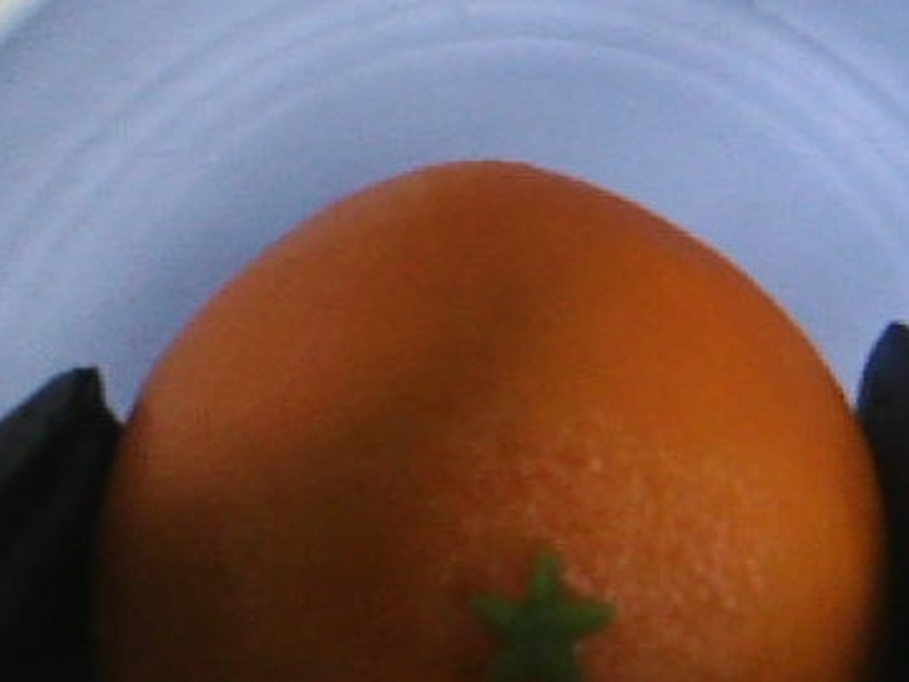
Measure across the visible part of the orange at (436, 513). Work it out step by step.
Real size ≈ 6.3 cm
Endpoints: (104, 513), (880, 513)
Size in the image = 880 - 104 = 776 px
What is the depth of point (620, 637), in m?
0.08
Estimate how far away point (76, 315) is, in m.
0.21
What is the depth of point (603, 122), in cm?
22.7
